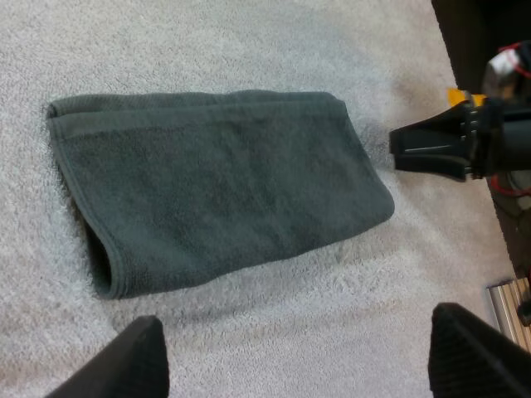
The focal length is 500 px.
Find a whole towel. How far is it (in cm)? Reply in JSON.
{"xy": [216, 183], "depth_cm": 37.7}
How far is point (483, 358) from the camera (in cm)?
8.1
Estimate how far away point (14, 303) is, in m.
0.270
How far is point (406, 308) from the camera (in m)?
0.472
